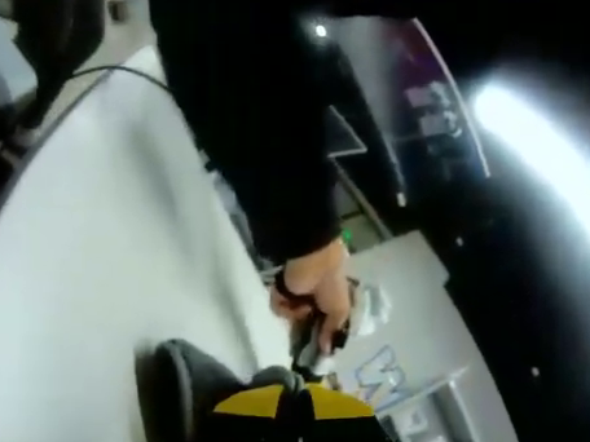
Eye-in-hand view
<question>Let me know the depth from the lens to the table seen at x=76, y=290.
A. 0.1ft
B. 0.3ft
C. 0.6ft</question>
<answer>B. 0.3ft</answer>
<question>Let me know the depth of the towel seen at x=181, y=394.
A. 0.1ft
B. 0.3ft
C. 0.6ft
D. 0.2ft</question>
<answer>B. 0.3ft</answer>
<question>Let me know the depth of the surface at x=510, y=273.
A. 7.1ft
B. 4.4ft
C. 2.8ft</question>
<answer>A. 7.1ft</answer>
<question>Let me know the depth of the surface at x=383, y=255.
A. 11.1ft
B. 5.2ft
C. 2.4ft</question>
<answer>A. 11.1ft</answer>
